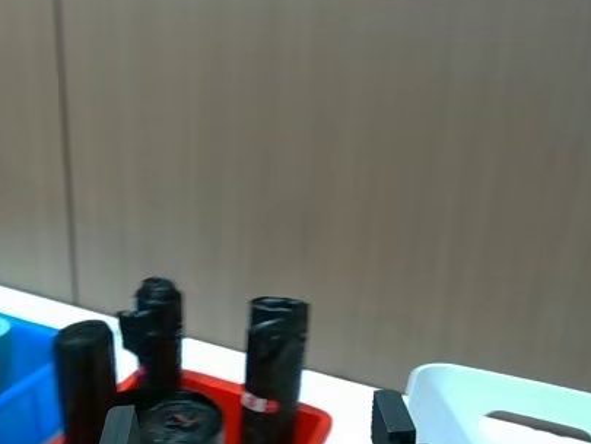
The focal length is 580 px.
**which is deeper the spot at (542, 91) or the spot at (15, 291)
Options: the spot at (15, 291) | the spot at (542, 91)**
the spot at (15, 291)

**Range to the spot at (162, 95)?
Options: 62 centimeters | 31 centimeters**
62 centimeters

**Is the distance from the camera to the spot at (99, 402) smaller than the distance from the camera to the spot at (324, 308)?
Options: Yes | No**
Yes

